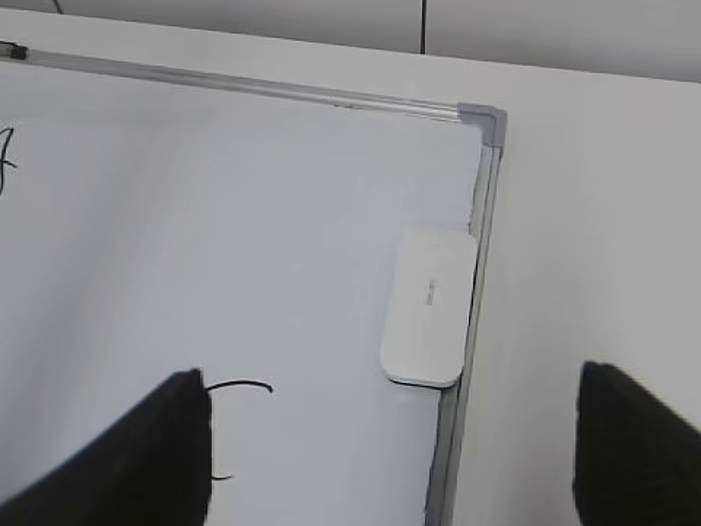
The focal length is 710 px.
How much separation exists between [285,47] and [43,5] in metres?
0.288

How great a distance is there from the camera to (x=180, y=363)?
549mm

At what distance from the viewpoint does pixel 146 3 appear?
0.779 metres

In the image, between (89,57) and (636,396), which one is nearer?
(636,396)

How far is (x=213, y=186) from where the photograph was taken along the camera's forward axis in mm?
640

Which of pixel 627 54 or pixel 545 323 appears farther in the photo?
pixel 627 54

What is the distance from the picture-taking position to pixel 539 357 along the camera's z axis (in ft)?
1.748

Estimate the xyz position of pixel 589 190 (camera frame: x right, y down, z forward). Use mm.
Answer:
(208, -63, 613)

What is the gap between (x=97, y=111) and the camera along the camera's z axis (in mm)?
699

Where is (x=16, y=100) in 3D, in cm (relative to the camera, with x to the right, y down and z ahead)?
(-31.8, -15.6, 71.5)

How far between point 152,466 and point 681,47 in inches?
27.95

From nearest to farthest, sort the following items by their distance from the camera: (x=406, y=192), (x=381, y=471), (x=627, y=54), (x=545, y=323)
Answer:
(x=381, y=471) → (x=545, y=323) → (x=406, y=192) → (x=627, y=54)

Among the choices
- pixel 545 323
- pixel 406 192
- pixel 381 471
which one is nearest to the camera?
pixel 381 471

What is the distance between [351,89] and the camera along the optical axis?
69.8cm

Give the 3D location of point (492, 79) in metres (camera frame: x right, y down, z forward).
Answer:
(0.139, -0.179, 0.693)

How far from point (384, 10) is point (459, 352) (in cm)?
37.7

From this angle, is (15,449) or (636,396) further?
(15,449)

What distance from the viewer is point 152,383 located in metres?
0.542

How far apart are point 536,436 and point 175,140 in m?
0.411

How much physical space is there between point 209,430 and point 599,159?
57.8 cm

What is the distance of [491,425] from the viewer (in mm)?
507

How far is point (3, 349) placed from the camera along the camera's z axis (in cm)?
56.7

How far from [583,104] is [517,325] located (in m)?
0.248
